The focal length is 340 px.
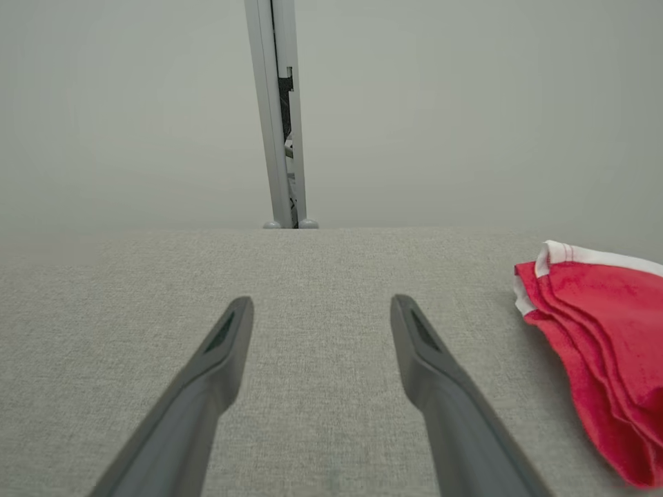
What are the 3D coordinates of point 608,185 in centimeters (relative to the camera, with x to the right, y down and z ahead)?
(50.2, -11.5, 63.6)

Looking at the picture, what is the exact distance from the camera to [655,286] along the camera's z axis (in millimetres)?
221

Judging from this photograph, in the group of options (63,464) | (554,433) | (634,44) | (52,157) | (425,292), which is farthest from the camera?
(52,157)

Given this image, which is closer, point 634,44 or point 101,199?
point 634,44

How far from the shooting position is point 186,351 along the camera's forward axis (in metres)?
0.21

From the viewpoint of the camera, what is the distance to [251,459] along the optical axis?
15.7 cm

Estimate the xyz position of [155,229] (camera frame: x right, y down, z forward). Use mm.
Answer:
(-359, -39, 681)

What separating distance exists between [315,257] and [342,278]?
0.155ft

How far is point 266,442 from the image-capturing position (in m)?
0.16

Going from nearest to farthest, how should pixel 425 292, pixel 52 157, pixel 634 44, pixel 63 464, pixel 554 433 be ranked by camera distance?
pixel 63 464 < pixel 554 433 < pixel 425 292 < pixel 634 44 < pixel 52 157

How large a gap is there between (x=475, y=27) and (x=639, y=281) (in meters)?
0.46

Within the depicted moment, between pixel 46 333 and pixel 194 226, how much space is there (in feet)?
1.56

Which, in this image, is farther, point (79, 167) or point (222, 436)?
point (79, 167)

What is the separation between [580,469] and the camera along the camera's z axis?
15.8 cm

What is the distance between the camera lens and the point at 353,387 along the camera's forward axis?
193 millimetres

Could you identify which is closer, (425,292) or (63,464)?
(63,464)

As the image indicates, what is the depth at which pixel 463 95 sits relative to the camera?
0.58 meters

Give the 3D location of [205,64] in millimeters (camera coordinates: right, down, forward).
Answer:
(-200, -291, 548)

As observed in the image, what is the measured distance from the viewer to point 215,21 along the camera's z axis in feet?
1.71

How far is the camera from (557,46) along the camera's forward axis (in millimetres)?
537

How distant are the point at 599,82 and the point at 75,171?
910mm

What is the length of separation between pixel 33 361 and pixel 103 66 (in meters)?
0.53

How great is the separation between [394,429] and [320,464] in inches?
1.67
